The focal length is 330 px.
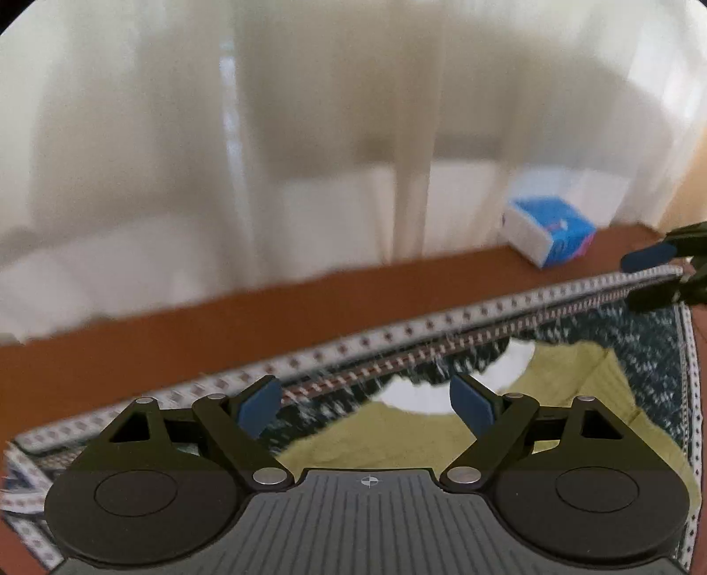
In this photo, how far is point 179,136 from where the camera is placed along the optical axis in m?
0.200

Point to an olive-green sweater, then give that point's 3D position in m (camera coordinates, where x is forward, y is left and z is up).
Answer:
[570, 389], at (0.260, -0.189, -0.081)

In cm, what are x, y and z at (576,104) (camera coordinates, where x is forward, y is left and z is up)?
(30.6, -26.9, 25.6)

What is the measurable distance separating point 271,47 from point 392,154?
0.153m

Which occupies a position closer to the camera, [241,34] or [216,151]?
[241,34]

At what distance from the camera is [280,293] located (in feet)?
1.086

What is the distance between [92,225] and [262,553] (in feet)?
1.001

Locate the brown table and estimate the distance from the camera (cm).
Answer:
(221,327), 29.3 cm

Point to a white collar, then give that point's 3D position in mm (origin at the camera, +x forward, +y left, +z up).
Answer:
[424,396], at (256, -46, -75)

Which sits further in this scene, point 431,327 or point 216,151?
point 431,327

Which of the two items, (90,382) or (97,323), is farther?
(97,323)

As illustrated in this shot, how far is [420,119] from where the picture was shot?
0.895ft

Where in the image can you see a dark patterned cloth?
[654,363]

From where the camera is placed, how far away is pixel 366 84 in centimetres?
22.9

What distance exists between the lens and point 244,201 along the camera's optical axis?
268 mm

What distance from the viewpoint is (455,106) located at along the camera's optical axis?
27.4cm

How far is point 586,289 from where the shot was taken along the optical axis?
0.377m

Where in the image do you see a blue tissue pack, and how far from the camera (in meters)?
(550, 235), 0.364 meters

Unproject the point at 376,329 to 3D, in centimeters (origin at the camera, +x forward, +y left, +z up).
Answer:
(30.5, -0.8, -2.4)

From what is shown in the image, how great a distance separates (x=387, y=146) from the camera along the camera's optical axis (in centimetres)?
28.4

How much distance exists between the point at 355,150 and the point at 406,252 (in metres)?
0.150

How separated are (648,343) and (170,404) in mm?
550
